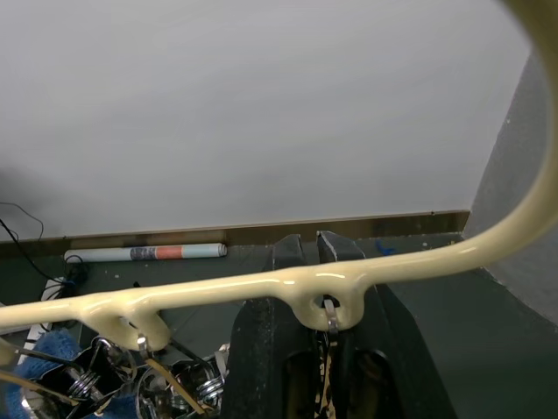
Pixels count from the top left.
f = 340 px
> Please tell me the depth of point [133, 295] as seen from the camera. [centimeters]
6.5 centimeters.
> Please tell me the depth of point [335, 243] as seen from the camera. [centimeters]
8.7 centimeters.
> Please tell me the depth of point [303, 275] as seen from the camera. [centimeters]
6.3 centimeters.
> Please tell me the depth of point [170, 246] as seen from the camera. [centimeters]
109.1 centimeters.
> Please tell me the depth of point [458, 267] as seen from the camera. [centimeters]
6.6 centimeters.
